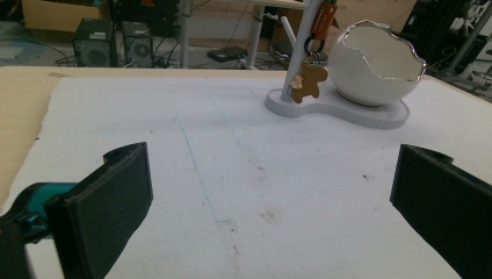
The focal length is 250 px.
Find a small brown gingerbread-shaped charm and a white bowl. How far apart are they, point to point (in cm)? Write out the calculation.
Small brown gingerbread-shaped charm: at (313, 73), depth ≈ 31.6 cm
White bowl: at (383, 54), depth ≈ 41.0 cm
Difference in the image plane ≈ 15.1 cm
Depth difference = 41.0 − 31.6 = 9.4 cm
Total distance = √(difference in the image plane² + depth difference²) = √(15.1² + 9.4²) = 17.8 cm
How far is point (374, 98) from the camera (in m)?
0.36
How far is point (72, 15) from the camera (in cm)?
187.9
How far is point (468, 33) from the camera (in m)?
3.02
